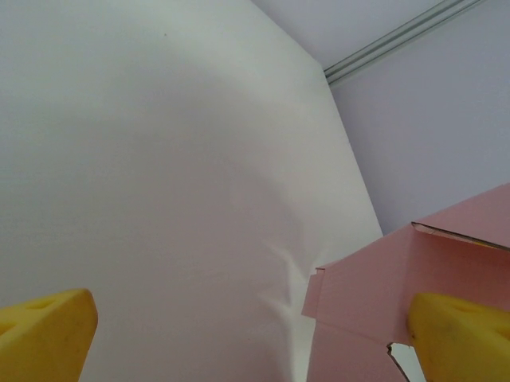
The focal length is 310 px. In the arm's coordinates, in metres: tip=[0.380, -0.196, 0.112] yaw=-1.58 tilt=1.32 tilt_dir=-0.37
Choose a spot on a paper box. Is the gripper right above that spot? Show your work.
Paper box: pixel (450, 252)
Where the gripper would land: (82, 347)
Gap right in the image ≈ 0.040 m
Gap up in the image ≈ 0.019 m
Image right, in the arm's axes = (cos(yaw), sin(yaw)) = (cos(-1.58), sin(-1.58)) = (-0.009, -1.000)
Image up, in the arm's axes = (-sin(yaw), cos(yaw)) = (1.000, -0.009)
Move = gap right × image right + gap up × image up = 0.040 × (-0.009, -1.000) + 0.019 × (1.000, -0.009) = (0.019, -0.040) m
Goal = tip + move = (0.380, -0.196) + (0.019, -0.040) = (0.399, -0.236) m
Distance to move = √(0.019² + (-0.040)²) = 0.044 m
Lined up (within 0.02 m)? 0.044 ≥ 0.02, so no
